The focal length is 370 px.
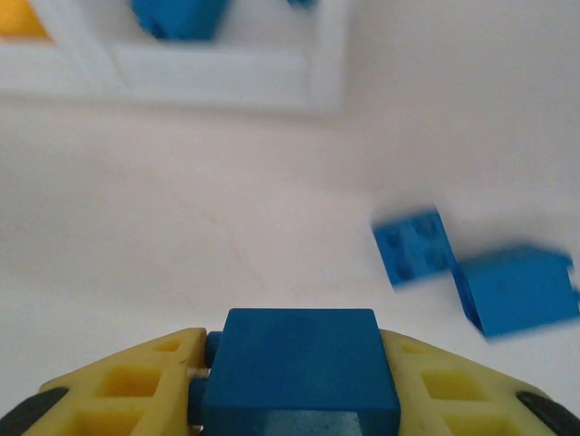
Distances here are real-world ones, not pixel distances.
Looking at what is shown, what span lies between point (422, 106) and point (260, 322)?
0.496 feet

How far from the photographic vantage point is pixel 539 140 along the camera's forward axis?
178 millimetres

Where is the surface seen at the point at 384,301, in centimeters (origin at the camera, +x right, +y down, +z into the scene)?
(5.1, 4.5, 19.6)

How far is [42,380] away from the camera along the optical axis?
24.0 centimetres

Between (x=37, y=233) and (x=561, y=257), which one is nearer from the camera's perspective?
(x=561, y=257)

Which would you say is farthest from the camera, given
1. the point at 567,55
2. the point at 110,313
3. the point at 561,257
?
the point at 110,313

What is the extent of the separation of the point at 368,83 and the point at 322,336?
0.153m

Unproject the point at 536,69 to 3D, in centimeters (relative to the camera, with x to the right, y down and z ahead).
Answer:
(11.9, -7.2, 17.6)

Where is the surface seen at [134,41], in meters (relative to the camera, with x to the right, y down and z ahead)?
(-0.079, -0.090, 0.183)

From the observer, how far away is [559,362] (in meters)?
0.182

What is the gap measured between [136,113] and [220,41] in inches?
2.56

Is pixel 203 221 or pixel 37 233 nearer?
pixel 203 221

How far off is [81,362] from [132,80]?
181 millimetres

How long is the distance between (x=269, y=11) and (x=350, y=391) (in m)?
0.195

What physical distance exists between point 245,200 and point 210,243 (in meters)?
0.033

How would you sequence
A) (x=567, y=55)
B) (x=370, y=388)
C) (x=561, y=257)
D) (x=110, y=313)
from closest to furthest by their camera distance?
(x=370, y=388) → (x=561, y=257) → (x=567, y=55) → (x=110, y=313)

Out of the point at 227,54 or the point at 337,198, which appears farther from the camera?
the point at 337,198

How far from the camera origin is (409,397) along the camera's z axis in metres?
0.061

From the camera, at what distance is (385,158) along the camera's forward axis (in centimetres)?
19.1

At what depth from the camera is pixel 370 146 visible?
19.2cm

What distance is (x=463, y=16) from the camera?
0.180 meters

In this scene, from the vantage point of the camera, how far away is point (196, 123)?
0.209 m

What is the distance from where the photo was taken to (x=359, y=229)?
0.196 m
